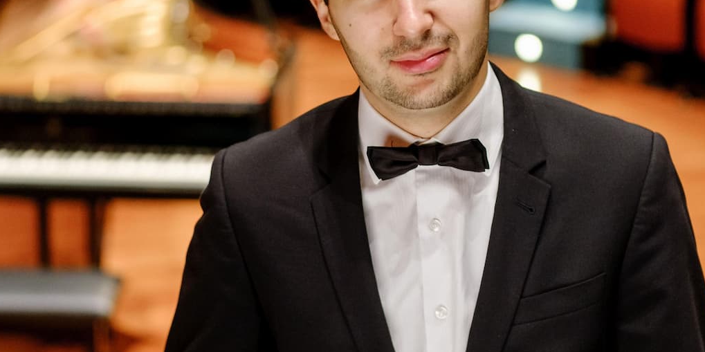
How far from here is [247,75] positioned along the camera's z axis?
3662 millimetres

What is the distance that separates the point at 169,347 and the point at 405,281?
277 mm

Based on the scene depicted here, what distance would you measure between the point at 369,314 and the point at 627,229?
11.0 inches

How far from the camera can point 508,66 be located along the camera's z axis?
6.28 metres

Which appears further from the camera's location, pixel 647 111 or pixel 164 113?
pixel 647 111

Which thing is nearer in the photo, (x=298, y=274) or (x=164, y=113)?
(x=298, y=274)

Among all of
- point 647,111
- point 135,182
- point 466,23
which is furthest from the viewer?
point 647,111

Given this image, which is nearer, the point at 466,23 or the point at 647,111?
the point at 466,23

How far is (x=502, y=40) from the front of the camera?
645 centimetres

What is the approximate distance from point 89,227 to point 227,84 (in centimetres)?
64

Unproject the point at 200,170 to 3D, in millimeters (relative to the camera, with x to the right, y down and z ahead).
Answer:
(-437, -16, 3420)

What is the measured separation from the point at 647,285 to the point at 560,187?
13cm

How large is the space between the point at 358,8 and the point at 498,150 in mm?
243

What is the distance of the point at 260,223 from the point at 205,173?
2140 millimetres

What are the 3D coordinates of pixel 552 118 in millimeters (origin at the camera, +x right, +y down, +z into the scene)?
(218, -63, 1302)

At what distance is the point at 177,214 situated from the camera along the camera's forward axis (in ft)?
15.1

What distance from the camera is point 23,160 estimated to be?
3470mm

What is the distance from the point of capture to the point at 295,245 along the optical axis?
1281 millimetres

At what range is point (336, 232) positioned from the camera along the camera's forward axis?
1277mm

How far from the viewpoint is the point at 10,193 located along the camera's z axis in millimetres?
3434

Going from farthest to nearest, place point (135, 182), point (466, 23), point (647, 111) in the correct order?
point (647, 111)
point (135, 182)
point (466, 23)

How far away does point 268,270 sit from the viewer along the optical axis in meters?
1.28

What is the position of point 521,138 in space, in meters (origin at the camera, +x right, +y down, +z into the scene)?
(0.18, -0.04, 1.28)
